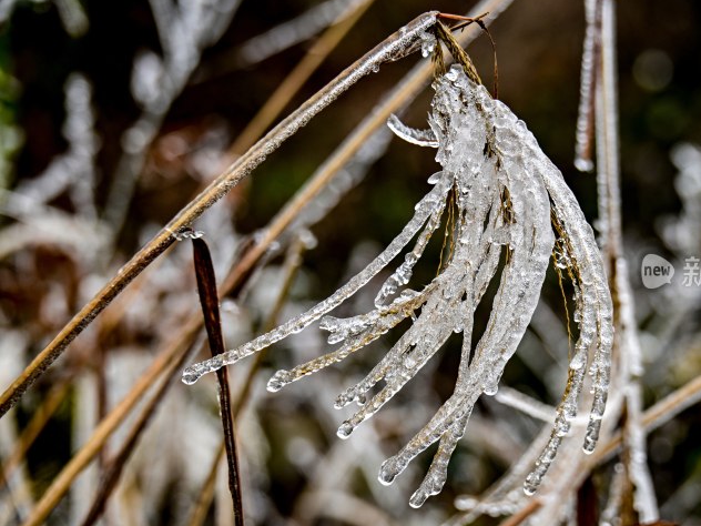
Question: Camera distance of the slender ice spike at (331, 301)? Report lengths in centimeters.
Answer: 38.1 centimeters.

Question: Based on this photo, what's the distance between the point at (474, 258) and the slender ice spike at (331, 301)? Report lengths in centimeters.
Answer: 5.1 centimeters.

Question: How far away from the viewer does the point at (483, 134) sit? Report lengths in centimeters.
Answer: 39.0 centimeters.

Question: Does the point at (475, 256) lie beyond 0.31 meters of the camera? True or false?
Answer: True.

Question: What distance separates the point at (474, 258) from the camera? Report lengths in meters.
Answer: 0.395 meters.

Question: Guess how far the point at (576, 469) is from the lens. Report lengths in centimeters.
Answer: 54.7 centimeters.

